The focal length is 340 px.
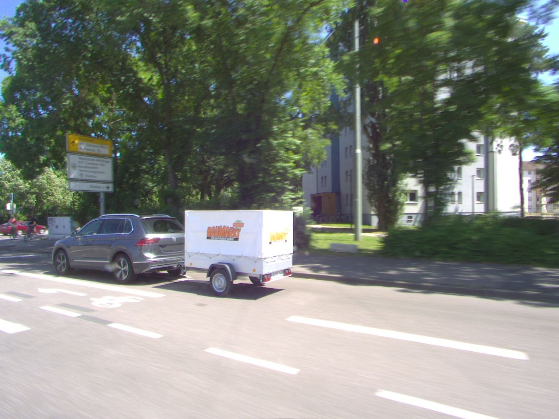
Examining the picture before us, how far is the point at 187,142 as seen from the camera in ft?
58.9

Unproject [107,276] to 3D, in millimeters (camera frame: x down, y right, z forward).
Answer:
(1756, -4713, 9397)

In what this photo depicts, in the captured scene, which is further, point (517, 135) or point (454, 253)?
point (517, 135)

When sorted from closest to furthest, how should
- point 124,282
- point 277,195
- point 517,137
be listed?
point 124,282
point 517,137
point 277,195

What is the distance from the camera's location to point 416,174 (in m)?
11.2

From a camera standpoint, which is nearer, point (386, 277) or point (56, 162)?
point (386, 277)

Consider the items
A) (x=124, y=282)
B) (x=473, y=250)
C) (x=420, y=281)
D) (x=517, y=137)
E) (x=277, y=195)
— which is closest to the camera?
(x=420, y=281)

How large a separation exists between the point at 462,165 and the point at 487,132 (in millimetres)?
3600

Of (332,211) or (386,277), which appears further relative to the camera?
(332,211)

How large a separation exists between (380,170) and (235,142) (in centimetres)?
1517

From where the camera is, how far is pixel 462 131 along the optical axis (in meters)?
10.1

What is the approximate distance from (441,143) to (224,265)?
7736 millimetres

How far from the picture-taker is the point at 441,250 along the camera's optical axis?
34.3 feet

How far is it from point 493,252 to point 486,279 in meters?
2.55

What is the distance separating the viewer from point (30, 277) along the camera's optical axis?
29.8 feet

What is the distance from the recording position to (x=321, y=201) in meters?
44.1

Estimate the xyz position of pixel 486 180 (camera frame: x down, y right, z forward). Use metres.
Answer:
(-3.20, 23.98, 39.48)

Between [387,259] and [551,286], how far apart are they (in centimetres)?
444

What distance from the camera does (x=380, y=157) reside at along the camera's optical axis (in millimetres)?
26373

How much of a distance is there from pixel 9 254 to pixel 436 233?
1779 centimetres

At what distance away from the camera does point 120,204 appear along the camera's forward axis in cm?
1956

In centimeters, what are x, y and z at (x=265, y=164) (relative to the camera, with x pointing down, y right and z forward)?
(-186, -63, 1505)

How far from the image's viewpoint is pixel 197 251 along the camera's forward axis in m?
7.38
